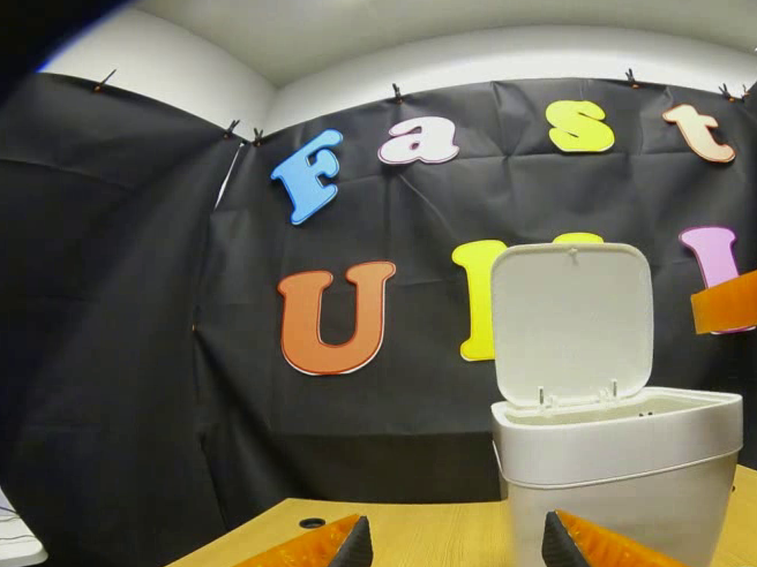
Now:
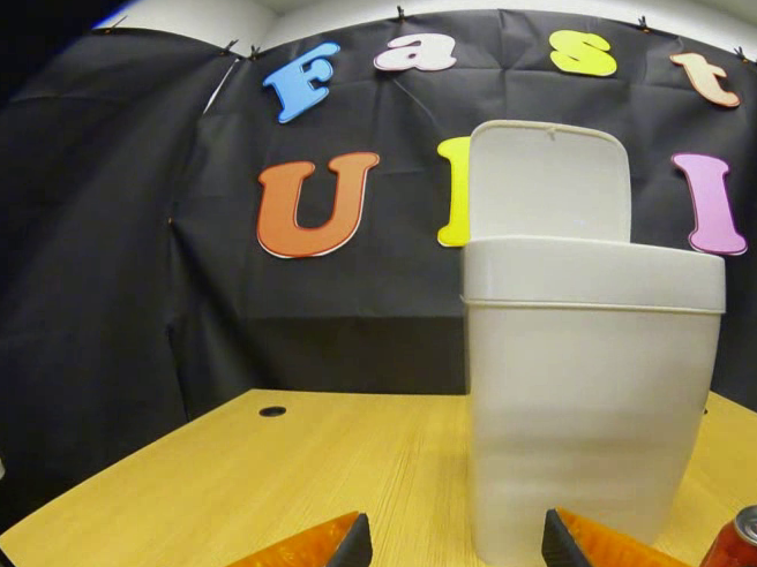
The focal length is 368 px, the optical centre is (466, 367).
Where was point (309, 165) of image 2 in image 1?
[327, 275]
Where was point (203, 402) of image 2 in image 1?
[241, 514]
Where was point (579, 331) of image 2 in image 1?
[613, 499]
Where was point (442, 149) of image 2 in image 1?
[456, 256]
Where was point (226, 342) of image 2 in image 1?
[260, 455]
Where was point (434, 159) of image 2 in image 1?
[449, 267]
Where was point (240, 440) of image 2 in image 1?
hidden
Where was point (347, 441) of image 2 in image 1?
[393, 560]
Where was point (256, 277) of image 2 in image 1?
[285, 392]
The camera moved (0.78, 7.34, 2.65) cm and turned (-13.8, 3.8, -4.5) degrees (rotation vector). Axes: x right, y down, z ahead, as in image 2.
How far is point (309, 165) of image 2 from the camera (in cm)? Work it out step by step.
In image 1: (327, 275)
Lens distortion: too large to triangulate
Estimated depth ≈ 68.0 cm
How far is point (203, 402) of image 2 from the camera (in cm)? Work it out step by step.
In image 1: (241, 514)
Lens distortion: too large to triangulate
Estimated depth ≈ 78.8 cm
